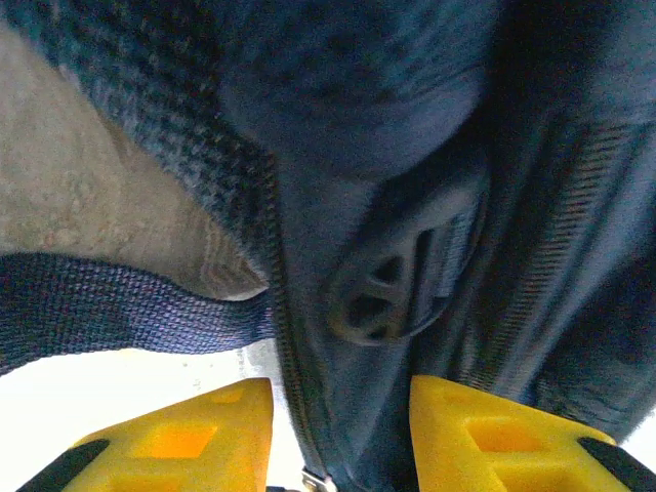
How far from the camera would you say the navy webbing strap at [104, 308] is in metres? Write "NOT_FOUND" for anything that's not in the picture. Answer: Depth: 0.090 m.
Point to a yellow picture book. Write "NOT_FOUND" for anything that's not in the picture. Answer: NOT_FOUND
